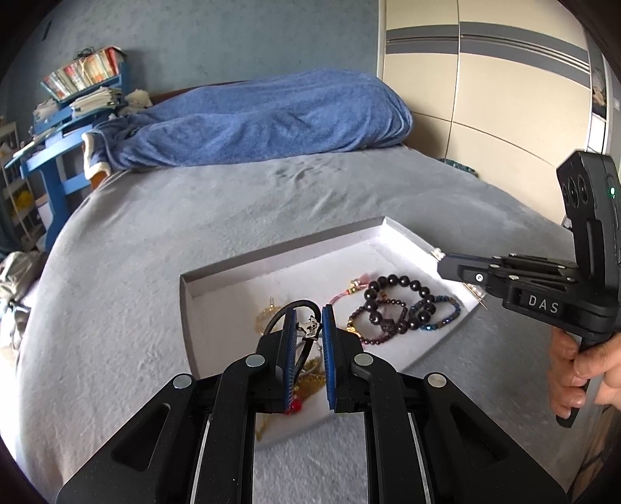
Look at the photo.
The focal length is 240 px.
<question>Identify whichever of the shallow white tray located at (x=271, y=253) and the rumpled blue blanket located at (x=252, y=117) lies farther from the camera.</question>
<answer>the rumpled blue blanket</answer>
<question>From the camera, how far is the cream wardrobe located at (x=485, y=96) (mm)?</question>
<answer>~848 mm</answer>
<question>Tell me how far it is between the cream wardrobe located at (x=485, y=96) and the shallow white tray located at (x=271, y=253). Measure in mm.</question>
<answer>~1494 mm</answer>
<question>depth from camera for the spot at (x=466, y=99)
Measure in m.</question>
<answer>~0.982 m</answer>
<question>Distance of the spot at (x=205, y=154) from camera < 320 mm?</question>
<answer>no</answer>
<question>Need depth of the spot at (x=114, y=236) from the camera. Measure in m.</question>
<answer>~0.352 m</answer>
